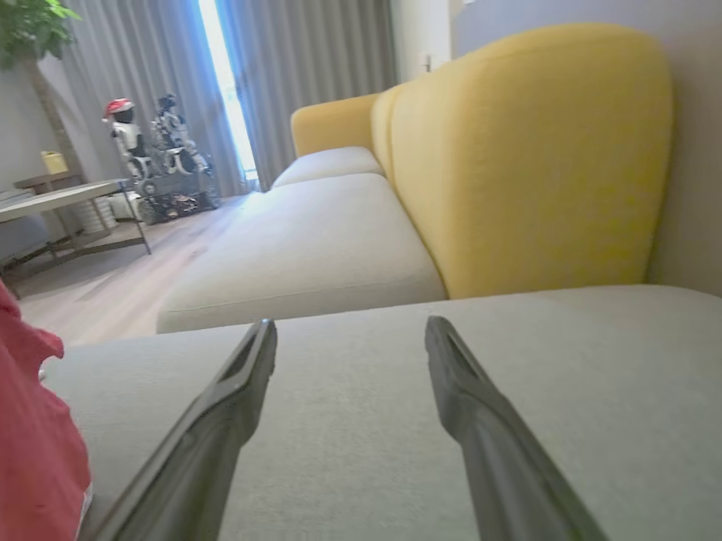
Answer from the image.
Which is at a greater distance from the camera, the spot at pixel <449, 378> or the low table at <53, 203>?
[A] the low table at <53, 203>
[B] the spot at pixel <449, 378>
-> A
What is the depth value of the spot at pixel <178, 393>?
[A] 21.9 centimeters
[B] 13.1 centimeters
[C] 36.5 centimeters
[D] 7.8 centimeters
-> C
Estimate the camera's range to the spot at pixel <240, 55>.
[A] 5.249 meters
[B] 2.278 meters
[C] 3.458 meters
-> C
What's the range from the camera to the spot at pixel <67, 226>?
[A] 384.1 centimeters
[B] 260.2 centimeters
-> B
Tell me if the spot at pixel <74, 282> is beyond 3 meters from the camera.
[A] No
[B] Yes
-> A
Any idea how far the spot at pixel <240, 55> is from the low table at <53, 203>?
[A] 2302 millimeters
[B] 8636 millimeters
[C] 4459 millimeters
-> A
